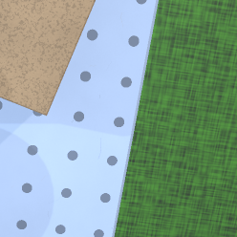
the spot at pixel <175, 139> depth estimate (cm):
97.0
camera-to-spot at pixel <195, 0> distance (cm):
90.6
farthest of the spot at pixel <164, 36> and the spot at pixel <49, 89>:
spot at pixel <164, 36>
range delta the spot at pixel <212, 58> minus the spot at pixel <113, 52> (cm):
66.6
